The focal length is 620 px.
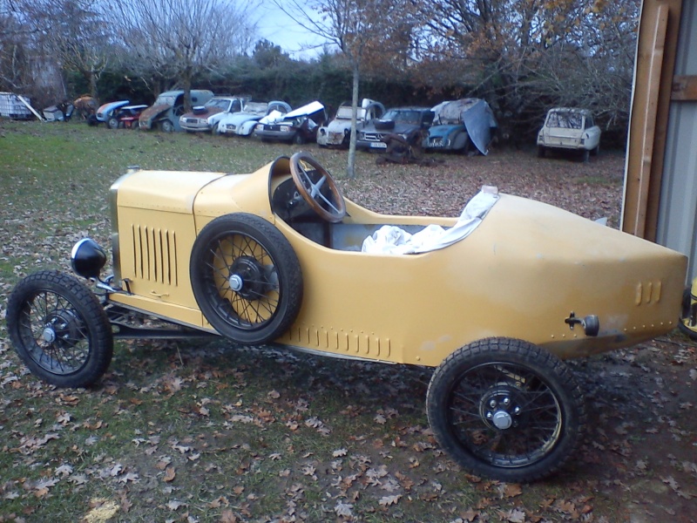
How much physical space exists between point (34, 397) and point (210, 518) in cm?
196

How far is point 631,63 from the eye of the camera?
12805 mm

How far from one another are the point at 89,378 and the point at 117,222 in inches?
46.4

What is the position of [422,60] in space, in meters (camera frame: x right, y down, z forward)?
(2.35, -6.34, 19.53)

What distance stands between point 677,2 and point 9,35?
1160 centimetres

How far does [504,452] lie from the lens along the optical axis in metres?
3.66

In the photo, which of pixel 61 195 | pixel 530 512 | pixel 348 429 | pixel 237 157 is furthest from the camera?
pixel 237 157

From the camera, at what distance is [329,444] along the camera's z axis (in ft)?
12.8

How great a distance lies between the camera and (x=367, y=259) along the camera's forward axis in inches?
145

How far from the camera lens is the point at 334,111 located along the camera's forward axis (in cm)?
2786

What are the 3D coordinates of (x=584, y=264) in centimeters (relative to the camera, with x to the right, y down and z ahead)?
(128, 2, 336)

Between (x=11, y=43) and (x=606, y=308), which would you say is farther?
(x=11, y=43)

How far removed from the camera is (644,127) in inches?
223

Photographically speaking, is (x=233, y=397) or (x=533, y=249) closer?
(x=533, y=249)

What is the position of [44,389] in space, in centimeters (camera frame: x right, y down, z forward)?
(-223, 94, 455)

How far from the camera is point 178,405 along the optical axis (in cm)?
435

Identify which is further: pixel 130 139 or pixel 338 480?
pixel 130 139

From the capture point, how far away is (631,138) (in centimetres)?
580

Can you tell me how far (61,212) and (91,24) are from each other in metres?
7.91

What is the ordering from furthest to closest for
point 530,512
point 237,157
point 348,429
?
point 237,157
point 348,429
point 530,512

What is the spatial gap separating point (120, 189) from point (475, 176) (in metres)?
12.4

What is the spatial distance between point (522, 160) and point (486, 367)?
17.5 metres

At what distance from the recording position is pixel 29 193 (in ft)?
38.0
